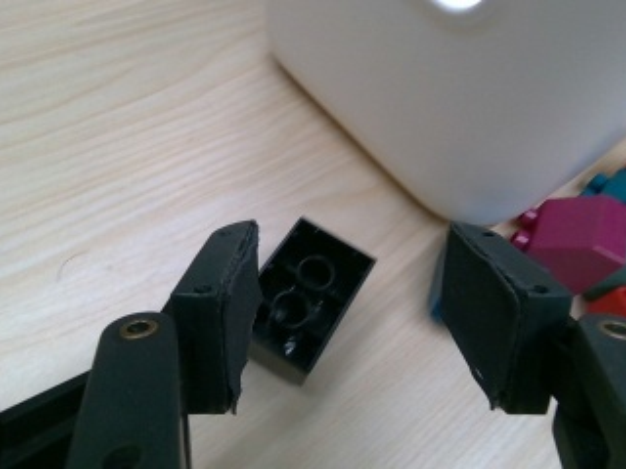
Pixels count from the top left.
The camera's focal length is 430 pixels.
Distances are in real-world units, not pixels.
Straight-line distance, point [544, 206] to point [392, 358]: 99mm.
Measured from the camera, point [190, 57] is 230mm away.
The distance separating point [317, 296] and point [621, 219] is roughly 126mm.
Of point [317, 296] and point [621, 219], the one nearer the lens is point [317, 296].
In this image, the depth of point [544, 206] is roughly 187mm.
Between point [439, 219] and point [392, 358], the one more in the foreground is point [392, 358].
From where the picture was taken, point [32, 247] is about 160mm away.
